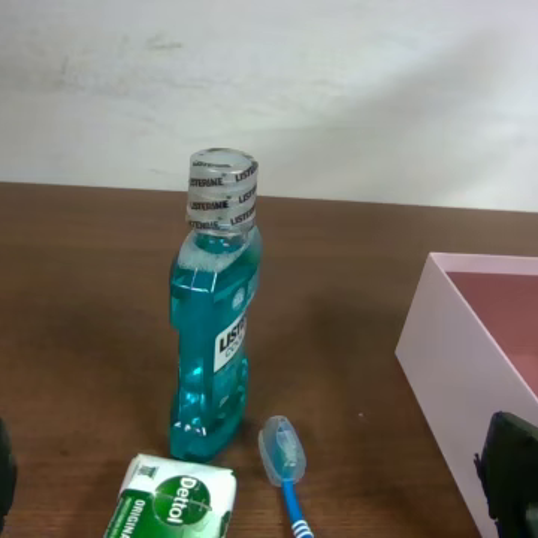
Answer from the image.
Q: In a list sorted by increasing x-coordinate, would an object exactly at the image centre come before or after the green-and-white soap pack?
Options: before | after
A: after
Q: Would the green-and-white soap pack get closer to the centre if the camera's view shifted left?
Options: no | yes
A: yes
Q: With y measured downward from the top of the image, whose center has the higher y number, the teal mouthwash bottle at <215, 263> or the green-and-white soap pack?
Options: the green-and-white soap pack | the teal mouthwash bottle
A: the green-and-white soap pack
